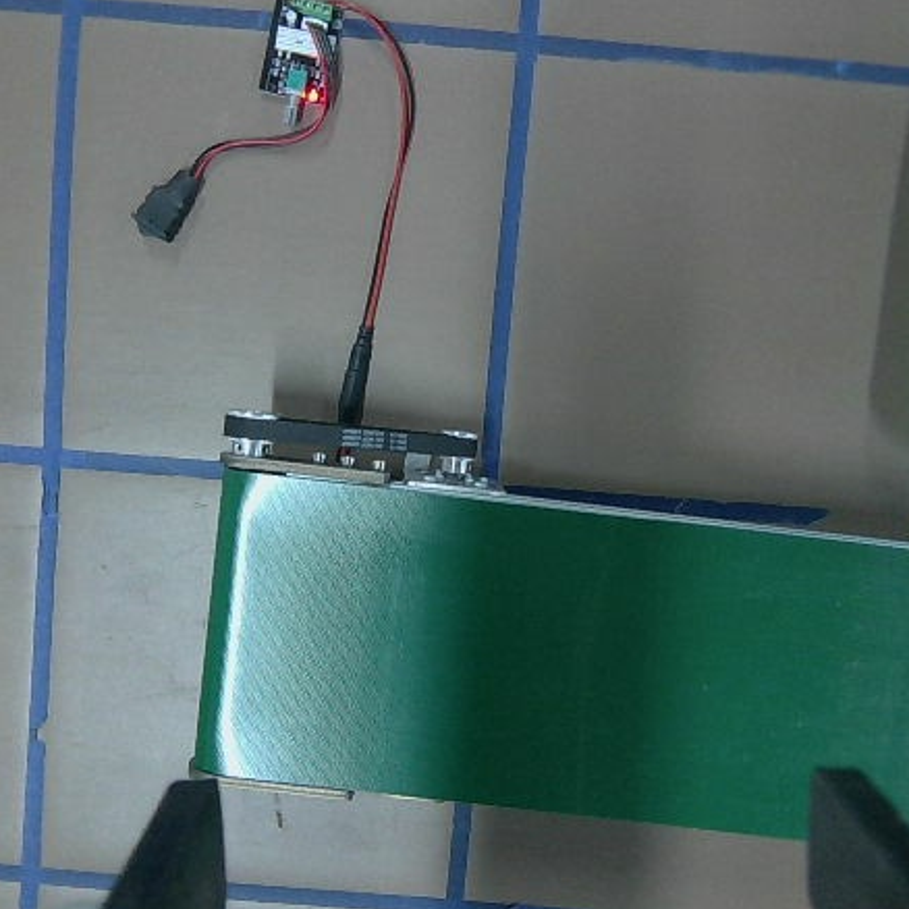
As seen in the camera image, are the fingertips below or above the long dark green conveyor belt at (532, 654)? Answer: Below.
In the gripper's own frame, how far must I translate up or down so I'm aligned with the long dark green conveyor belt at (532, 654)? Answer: Down: 2.9 inches.
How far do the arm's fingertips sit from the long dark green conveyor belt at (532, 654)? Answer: 11.9 inches.
